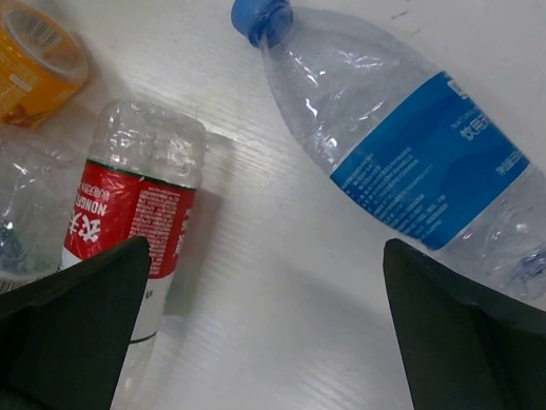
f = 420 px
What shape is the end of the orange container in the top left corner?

Round

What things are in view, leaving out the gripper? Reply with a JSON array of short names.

["clear plastic bottle with a blue label", "clear plastic bottle with a red label", "orange container", "clear plastic item at the left edge", "white surface"]

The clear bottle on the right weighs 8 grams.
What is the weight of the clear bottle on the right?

8 grams

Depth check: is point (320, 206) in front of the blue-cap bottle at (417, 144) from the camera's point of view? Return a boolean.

False

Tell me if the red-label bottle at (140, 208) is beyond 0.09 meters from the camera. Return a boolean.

True

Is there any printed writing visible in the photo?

Yes, there is printed writing visible.

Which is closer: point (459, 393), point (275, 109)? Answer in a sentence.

For point (459, 393) versus point (275, 109), closer to the camera is point (459, 393).

